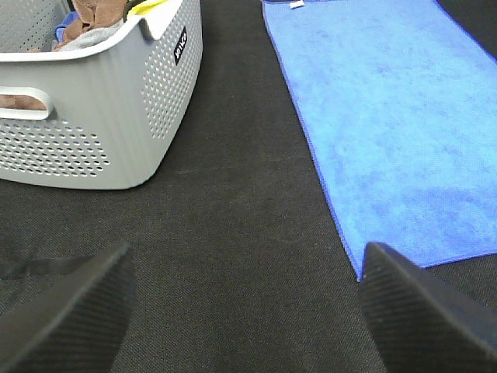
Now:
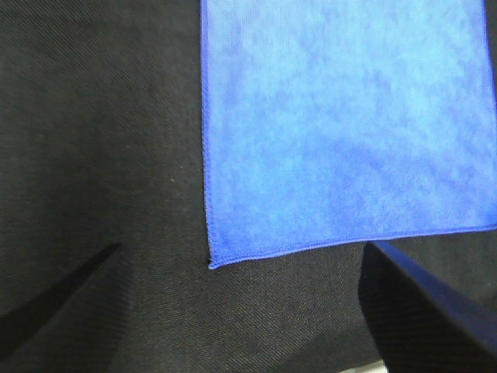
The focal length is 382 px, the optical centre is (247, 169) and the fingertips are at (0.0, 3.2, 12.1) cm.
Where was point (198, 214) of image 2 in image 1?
[339, 250]
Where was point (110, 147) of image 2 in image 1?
[275, 218]
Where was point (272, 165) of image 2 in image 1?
[383, 213]
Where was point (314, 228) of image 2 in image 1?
[436, 250]
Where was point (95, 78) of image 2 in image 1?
[259, 186]
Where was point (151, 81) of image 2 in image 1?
[289, 183]
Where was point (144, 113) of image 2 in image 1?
[289, 199]
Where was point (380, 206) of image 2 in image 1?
[492, 228]
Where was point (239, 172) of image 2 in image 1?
[360, 221]
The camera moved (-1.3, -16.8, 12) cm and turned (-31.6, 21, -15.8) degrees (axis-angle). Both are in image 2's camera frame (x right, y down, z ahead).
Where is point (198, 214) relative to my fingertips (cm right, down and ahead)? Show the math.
In image 1: (339, 250)
Lens distortion: small
With the camera's turn undone = (339, 250) rotated by (31.6, -21, 15.8) degrees = (200, 36)
Shift in y = 36 − 214 = -178 px
Pixels from centre = 36 − 169 = -133 px
Depth = (focal length × move down − pixels from centre × move ahead) ÷ shift = (382 × (-16.8) − (-133) × 12) ÷ (-178) = (-6417.6 − (-1596)) ÷ (-178) = -4821.6 ÷ (-178) = 27.1 cm
Right of the camera = (x − centre x) × depth ÷ focal length = (198 − 247) × 27.1 ÷ 382 = -3.5 cm
Down from the camera = (y − centre y) × depth ÷ focal length = (214 − 169) × 27.1 ÷ 382 = 3.2 cm
From the fingertips = (right, down, depth) − fingertips = (-3.5, 3.2, 27.1) − (0.0, 3.2, 12.1) = (-3.5, 0.0, 15.0) cm
Between the fingers? no
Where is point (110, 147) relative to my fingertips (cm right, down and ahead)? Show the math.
In image 1: (275, 218)
Lens distortion: small
With the camera's turn undone = (275, 218) rotated by (31.6, -21, 15.8) degrees = (142, -21)
Shift in y = -21 − 147 = -168 px
Pixels from centre = -21 − 169 = -190 px
Depth = (focal length × move down − pixels from centre × move ahead) ÷ shift = (382 × (-16.8) − (-190) × 12) ÷ (-168) = (-6417.6 − (-2280)) ÷ (-168) = -4137.6 ÷ (-168) = 24.6 cm
Right of the camera = (x − centre x) × depth ÷ focal length = (110 − 247) × 24.6 ÷ 382 = -8.8 cm
Down from the camera = (y − centre y) × depth ÷ focal length = (147 − 169) × 24.6 ÷ 382 = -1.4 cm
From the fingertips = (right, down, depth) − fingertips = (-8.8, -1.4, 24.6) − (0.0, 3.2, 12.1) = (-8.8, -4.6, 12.5) cm
Between the fingers? no
